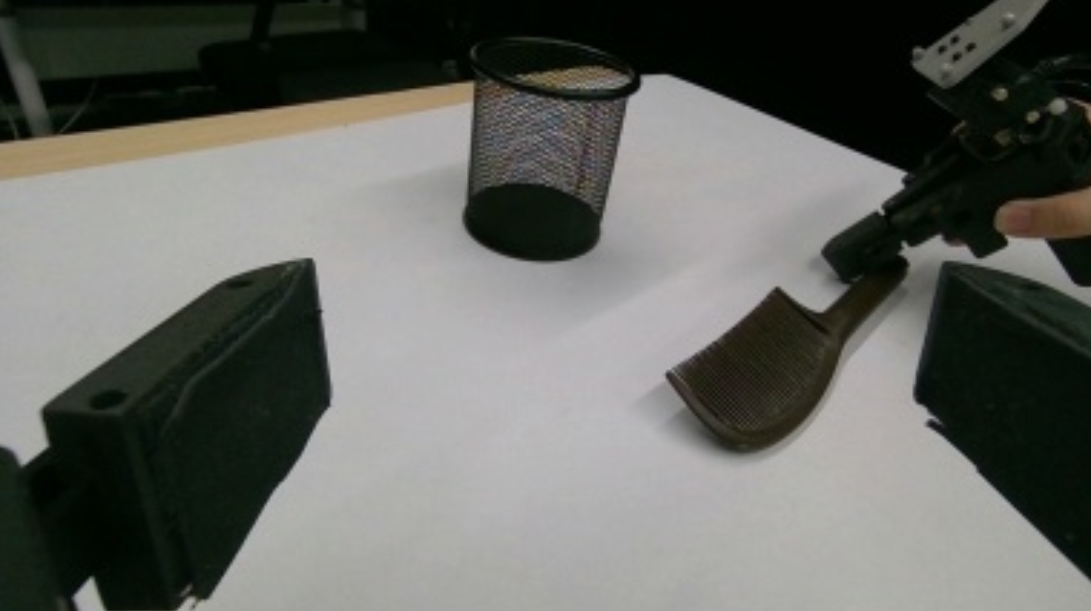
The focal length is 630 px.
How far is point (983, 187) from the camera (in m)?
0.32
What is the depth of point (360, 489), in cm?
21.6
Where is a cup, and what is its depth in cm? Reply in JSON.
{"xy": [521, 133], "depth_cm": 30.9}
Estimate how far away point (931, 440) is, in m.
0.28
